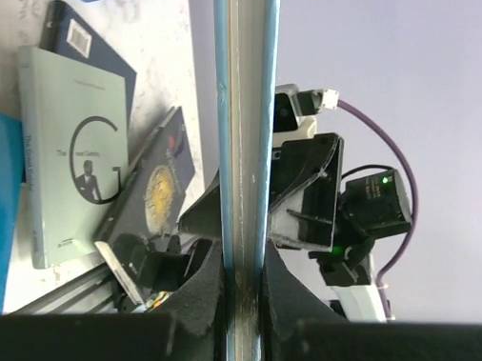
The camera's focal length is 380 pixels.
[request] What's the depth to the white barcode label at 78,38, in inches?
[reply] 17.4in.
[request] Figure out the length of the teal book at 74,100. Measure in inches.
[reply] 8.4in.
[request] Depth estimate for the black book at 140,222, please. Measure in inches.
[reply] 19.7in.
[request] How far off is the teal book at 74,100 from whoever took this picture, in inches?
[reply] 15.8in.
